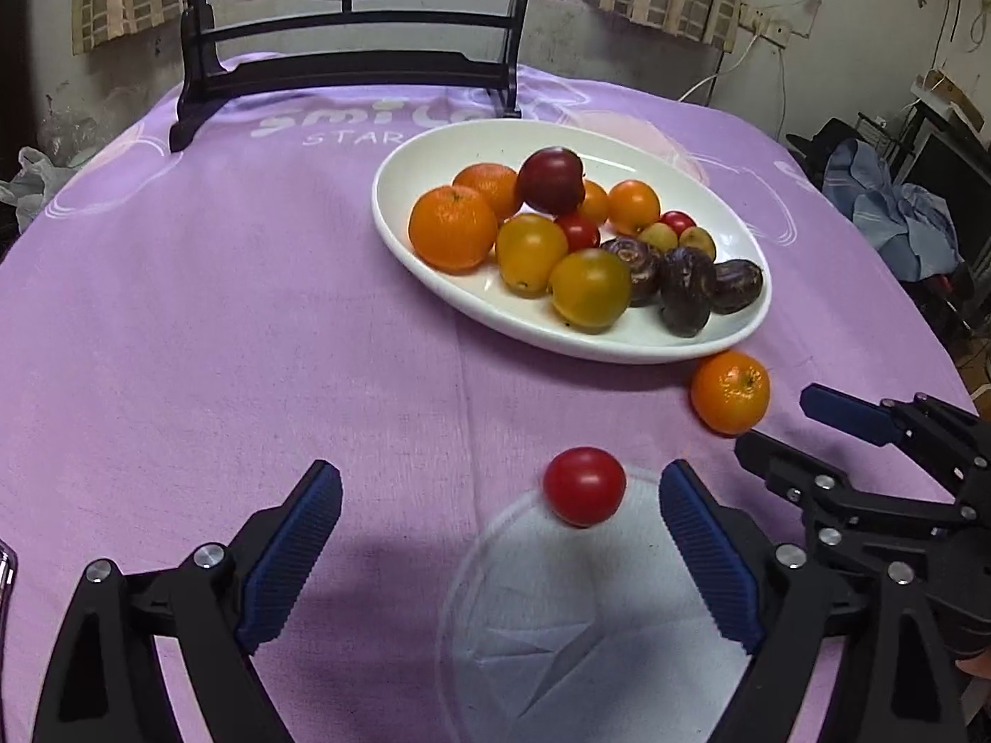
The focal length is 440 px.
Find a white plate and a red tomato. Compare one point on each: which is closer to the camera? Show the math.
White plate: at (428, 161), depth ≈ 28.4 cm
Red tomato: at (583, 483), depth ≈ 15.1 cm
Depths: 15.1 < 28.4
Closer: red tomato
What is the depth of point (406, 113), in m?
0.377
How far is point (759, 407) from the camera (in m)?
0.185
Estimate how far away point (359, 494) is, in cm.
15.7
